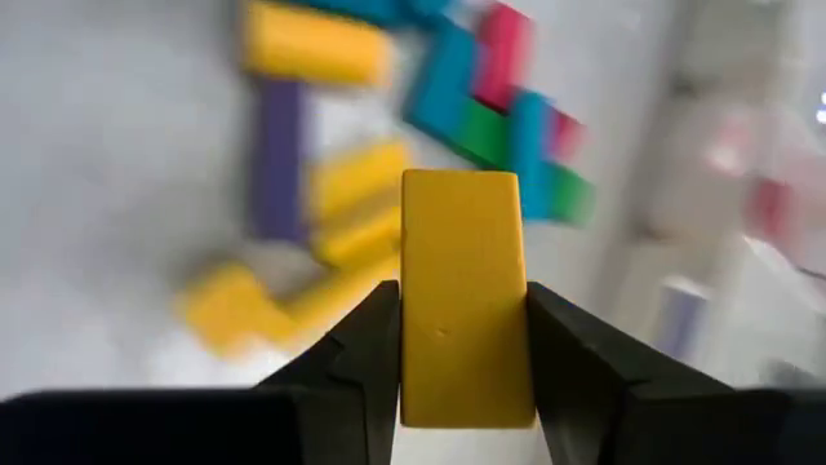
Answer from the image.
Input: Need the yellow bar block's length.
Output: Estimated 2.3 inches.
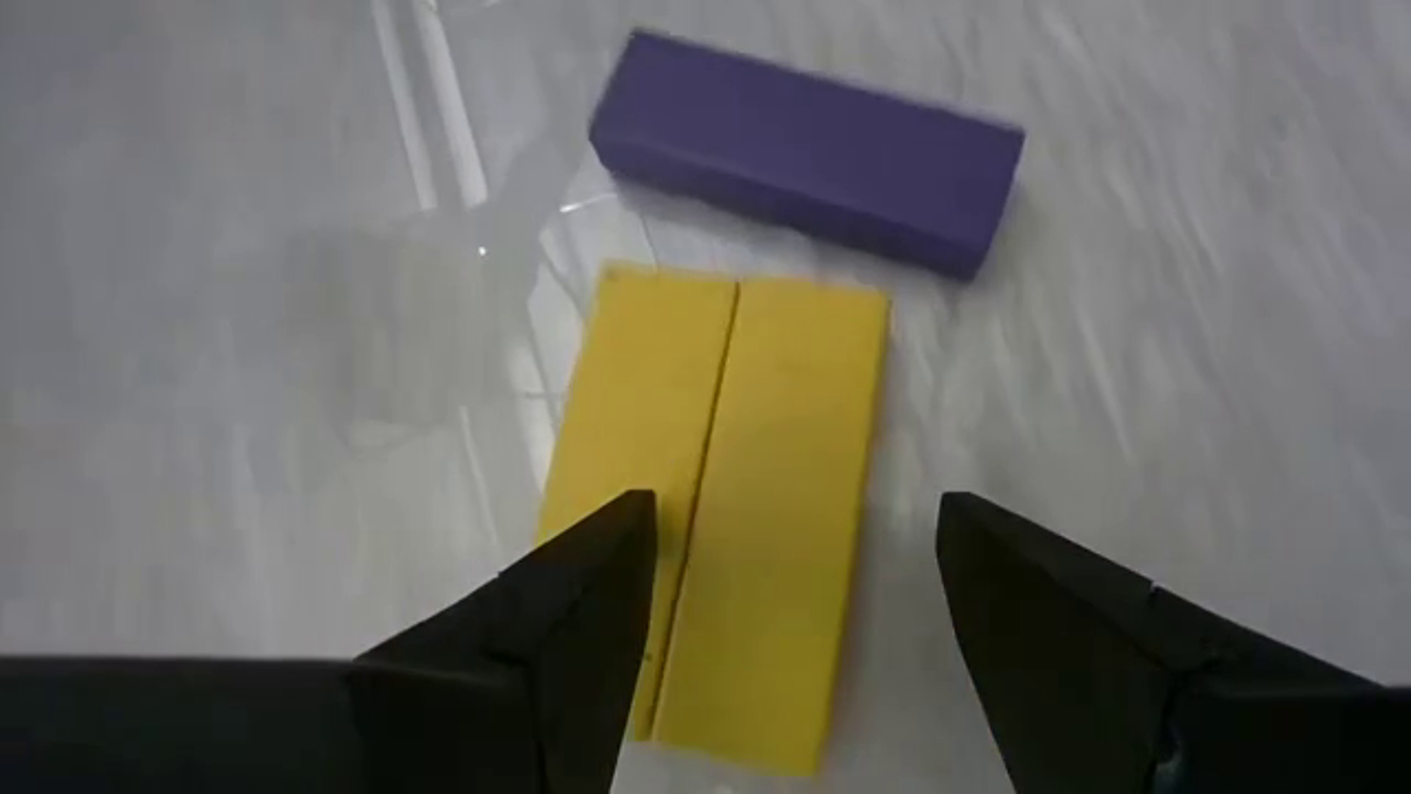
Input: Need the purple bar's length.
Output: Estimated 3.0 inches.
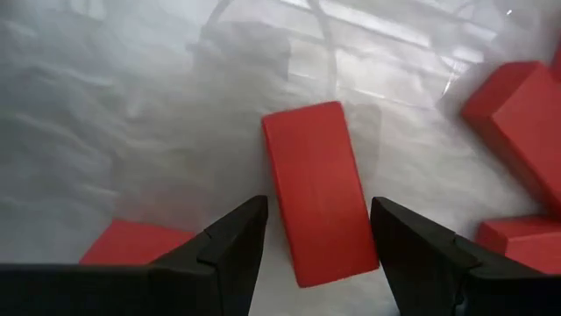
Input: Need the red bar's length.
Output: Estimated 2.3 inches.
